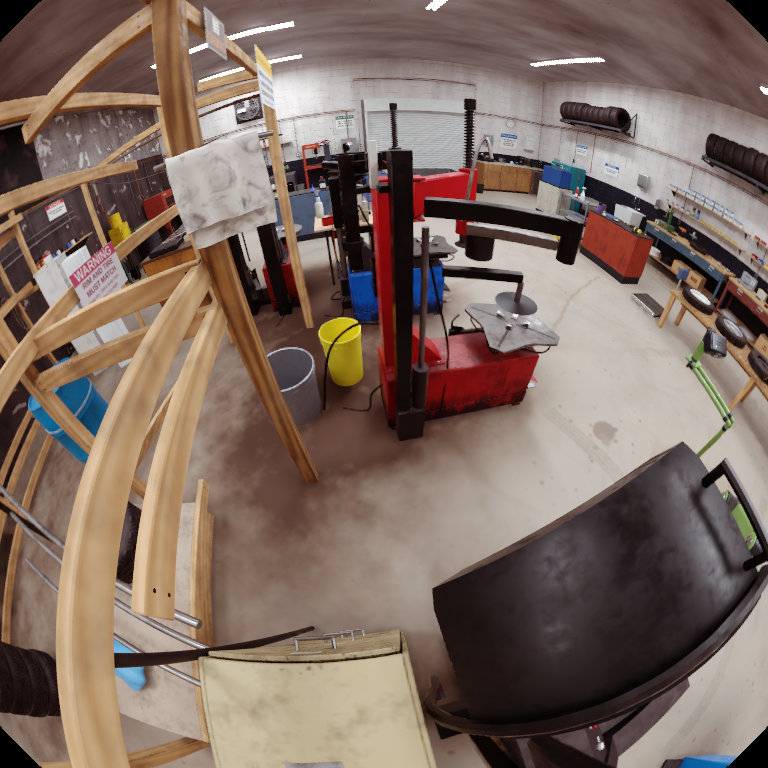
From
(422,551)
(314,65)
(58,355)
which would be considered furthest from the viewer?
(314,65)

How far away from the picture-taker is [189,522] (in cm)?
144.4

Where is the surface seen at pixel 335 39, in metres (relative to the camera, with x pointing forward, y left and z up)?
(3.328, 0.964, 6.846)

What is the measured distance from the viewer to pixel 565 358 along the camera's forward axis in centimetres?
258.8

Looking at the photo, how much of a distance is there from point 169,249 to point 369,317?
2.488m

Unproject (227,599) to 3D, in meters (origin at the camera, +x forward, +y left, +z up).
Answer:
(1.341, 0.914, -1.258)

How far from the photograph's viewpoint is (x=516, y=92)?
579.5cm

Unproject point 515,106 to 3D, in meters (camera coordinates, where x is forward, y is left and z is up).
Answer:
(6.161, -4.024, 8.492)

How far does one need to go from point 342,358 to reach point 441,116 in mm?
8744

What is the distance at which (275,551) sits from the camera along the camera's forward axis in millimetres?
1575

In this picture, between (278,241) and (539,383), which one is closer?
(539,383)

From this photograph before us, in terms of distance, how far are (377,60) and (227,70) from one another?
12.759ft

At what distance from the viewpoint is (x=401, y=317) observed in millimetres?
1385

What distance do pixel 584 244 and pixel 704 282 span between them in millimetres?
2715

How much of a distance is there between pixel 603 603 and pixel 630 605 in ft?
0.128

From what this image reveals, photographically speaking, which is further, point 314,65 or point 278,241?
point 314,65

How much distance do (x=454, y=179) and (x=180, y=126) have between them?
125.0cm

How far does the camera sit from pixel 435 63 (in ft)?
16.891

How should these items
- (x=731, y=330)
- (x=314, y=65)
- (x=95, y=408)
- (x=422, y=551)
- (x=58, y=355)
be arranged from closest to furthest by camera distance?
(x=422, y=551) < (x=95, y=408) < (x=731, y=330) < (x=58, y=355) < (x=314, y=65)

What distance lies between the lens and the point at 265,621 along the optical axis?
1.273 m

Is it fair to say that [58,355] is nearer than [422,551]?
No

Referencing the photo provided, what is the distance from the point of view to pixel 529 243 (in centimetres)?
105.1

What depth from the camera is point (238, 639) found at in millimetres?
1177
